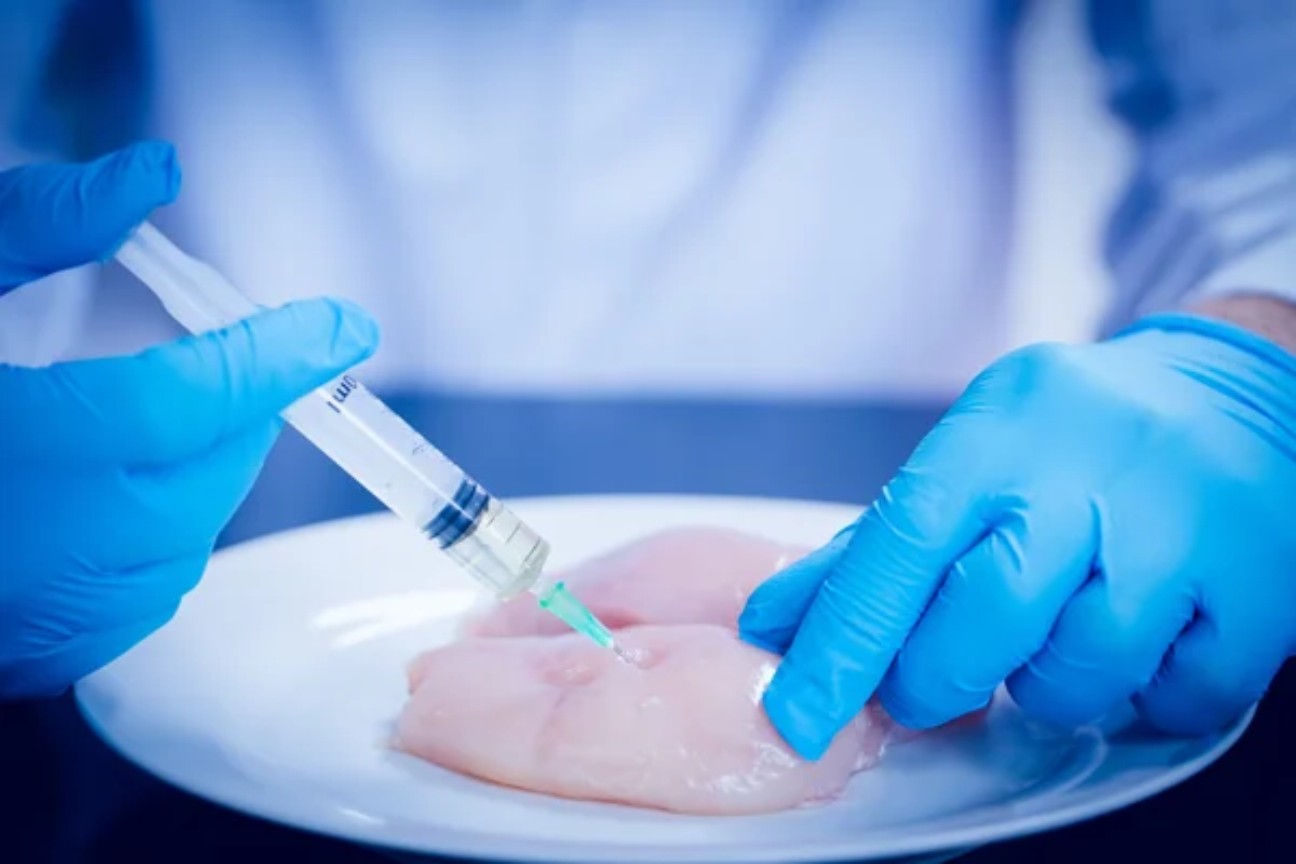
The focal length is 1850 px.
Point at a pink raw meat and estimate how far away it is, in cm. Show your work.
Position in the image: (640, 707)
Edges: (411, 690), (908, 733)
Size in pixels = sqrt((908 - 411)**2 + (733 - 690)**2) = 499 px
Real size ~ 13.8 cm
Depth = focal length * real size / size in pixels = 1850 * 13.8 / 499 = 51.2 cm
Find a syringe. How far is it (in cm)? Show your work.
Position in the image: (376, 448)
Edges: (130, 240), (627, 659)
Size in pixels = sqrt((627 - 130)**2 + (659 - 240)**2) = 650 px
Real size ~ 18.0 cm
Depth = focal length * real size / size in pixels = 1850 * 18.0 / 650 = 51.2 cm
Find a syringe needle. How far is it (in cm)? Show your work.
Position in the image: (577, 616)
Edges: (536, 582), (636, 664)
Size in pixels = sqrt((636 - 536)**2 + (664 - 582)**2) = 129 px
Real size ~ 3.6 cm
Depth = focal length * real size / size in pixels = 1850 * 3.6 / 129 = 51.6 cm
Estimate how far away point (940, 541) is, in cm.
49.0
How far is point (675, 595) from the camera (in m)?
0.575
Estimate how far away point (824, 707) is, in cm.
48.9
